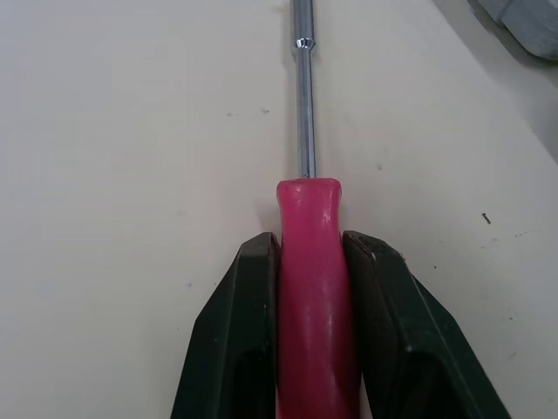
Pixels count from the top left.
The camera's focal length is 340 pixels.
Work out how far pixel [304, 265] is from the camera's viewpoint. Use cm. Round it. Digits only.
8
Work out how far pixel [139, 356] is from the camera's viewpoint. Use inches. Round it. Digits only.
4
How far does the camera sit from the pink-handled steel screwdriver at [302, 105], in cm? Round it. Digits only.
11
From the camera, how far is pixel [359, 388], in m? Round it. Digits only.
0.07
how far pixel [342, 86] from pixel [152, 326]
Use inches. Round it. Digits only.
4
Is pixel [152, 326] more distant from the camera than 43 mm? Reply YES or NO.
YES.
